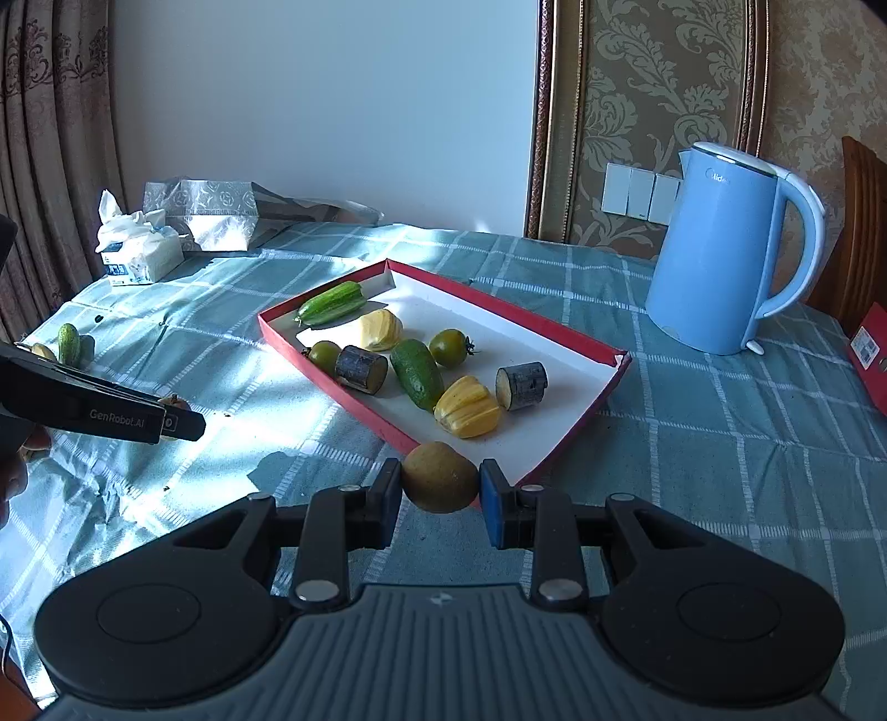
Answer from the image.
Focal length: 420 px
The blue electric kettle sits 38.8 cm from the camera.
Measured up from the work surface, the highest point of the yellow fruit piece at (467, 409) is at 2.8 cm.
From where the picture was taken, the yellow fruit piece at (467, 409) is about 31.0 cm away.
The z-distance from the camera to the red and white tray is 37.3 cm.
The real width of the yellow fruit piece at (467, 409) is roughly 4.5 cm.
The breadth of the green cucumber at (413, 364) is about 3.3 cm.
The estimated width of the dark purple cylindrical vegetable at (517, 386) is 4.2 cm.
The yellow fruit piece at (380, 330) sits 39.0 cm from the camera.
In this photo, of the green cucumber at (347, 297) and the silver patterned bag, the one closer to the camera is the green cucumber.
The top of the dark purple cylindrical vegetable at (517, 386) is 3.8 cm above the work surface.
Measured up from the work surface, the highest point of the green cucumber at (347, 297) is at 3.3 cm.
